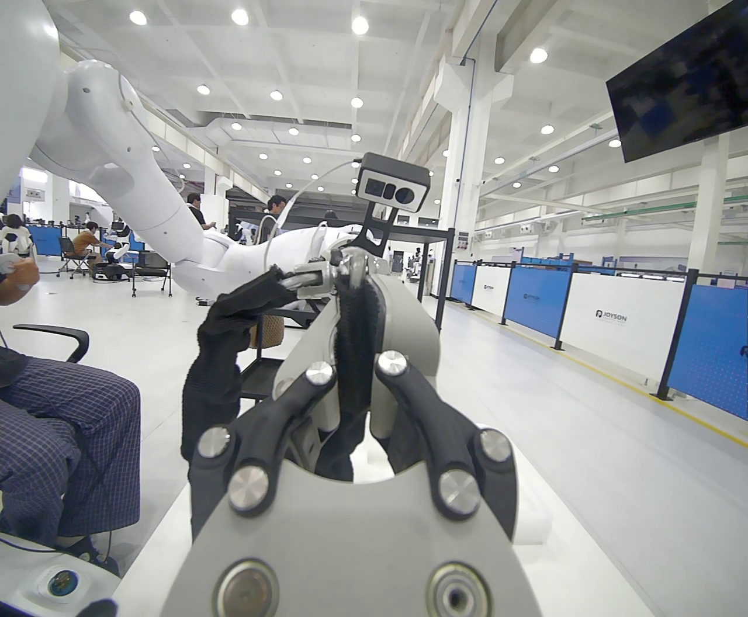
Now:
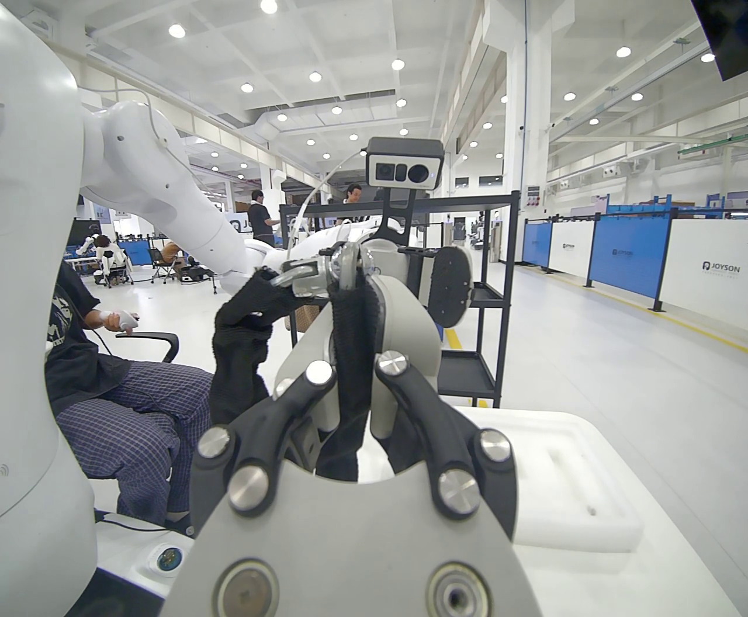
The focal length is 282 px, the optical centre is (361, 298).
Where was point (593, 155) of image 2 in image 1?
[513, 213]
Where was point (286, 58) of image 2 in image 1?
[248, 71]
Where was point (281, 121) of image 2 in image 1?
[235, 129]
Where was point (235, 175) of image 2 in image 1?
[176, 174]
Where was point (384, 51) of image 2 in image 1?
[346, 87]
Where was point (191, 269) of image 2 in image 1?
[109, 266]
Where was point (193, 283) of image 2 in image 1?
[107, 282]
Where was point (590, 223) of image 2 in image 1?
[507, 269]
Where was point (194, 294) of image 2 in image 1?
[108, 295]
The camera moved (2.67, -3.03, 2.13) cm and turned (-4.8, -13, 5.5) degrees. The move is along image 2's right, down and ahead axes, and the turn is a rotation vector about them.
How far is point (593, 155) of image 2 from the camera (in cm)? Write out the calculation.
In image 1: (513, 213)
Lens distortion: too large to triangulate
Estimated depth ~ 521.1 cm
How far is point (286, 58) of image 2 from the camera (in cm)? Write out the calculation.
In image 1: (248, 71)
Lens distortion: too large to triangulate
Estimated depth ~ 448.7 cm
